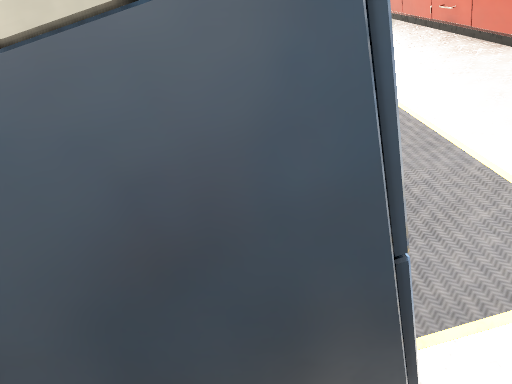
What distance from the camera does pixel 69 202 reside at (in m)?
0.244

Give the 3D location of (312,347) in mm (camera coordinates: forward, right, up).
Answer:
(362, 57, -157)

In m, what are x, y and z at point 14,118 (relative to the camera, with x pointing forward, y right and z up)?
(0.212, -0.142, 0.043)

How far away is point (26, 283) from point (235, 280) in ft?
0.529

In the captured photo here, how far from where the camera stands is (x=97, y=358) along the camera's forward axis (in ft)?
1.084

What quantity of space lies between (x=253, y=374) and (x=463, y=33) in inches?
116.19

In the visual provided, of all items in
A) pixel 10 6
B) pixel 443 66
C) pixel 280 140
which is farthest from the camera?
pixel 443 66

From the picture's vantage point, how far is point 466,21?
238.1 cm

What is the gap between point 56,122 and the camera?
0.216m

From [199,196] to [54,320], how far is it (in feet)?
0.560

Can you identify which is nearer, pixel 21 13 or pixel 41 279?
pixel 21 13

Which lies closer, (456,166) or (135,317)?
(135,317)

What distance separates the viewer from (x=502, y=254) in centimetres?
101.3

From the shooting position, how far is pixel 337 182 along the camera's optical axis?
0.863 feet

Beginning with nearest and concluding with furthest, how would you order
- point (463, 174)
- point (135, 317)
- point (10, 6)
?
point (10, 6) < point (135, 317) < point (463, 174)

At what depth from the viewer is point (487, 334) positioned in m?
0.849

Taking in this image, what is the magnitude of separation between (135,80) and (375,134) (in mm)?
159

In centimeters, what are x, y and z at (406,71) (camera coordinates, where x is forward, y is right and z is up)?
(232.3, 97.4, 78.0)

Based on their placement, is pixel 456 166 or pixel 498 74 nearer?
pixel 456 166

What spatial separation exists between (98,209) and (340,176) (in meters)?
0.173

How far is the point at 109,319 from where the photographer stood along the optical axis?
0.306 m

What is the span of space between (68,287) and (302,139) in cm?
21.4

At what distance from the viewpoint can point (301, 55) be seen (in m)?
0.213
